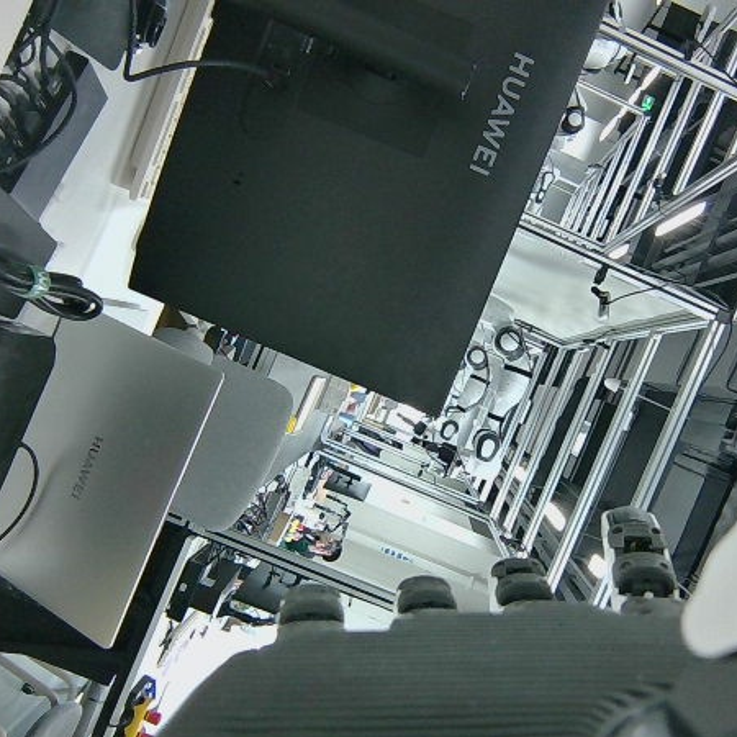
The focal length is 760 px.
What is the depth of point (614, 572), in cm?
19.3
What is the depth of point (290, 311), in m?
0.691
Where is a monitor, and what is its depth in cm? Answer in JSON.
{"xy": [357, 179], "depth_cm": 66.8}
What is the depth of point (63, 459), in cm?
82.4
